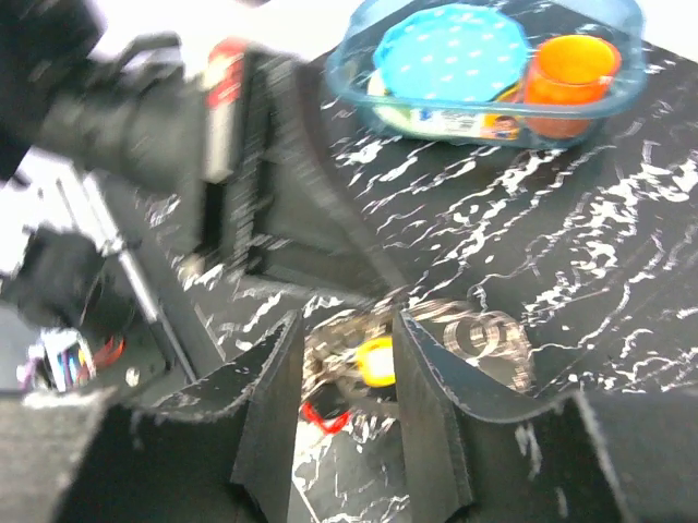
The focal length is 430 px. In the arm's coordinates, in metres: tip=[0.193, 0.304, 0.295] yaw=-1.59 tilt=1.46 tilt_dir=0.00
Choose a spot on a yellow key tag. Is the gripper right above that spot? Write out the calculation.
Yellow key tag: pixel (374, 354)
Going straight down, the gripper lands at: (416, 458)
Error right in the image ≈ -0.002 m
Error up in the image ≈ 0.018 m
Image right, in the arm's axes = (cos(yaw), sin(yaw)) = (cos(-1.59), sin(-1.59)) = (-0.019, -1.000)
Image up, in the arm's axes = (-sin(yaw), cos(yaw)) = (1.000, -0.019)
Move = error right × image right + error up × image up = -0.002 × (-0.019, -1.000) + 0.018 × (1.000, -0.019) = (0.018, 0.002) m
New position = tip + move = (0.193, 0.304) + (0.018, 0.002) = (0.211, 0.306) m
Length of the move = √(0.018² + 0.002²) = 0.018 m
Lined up (within 0.02 m)? 0.018 < 0.02, so yes
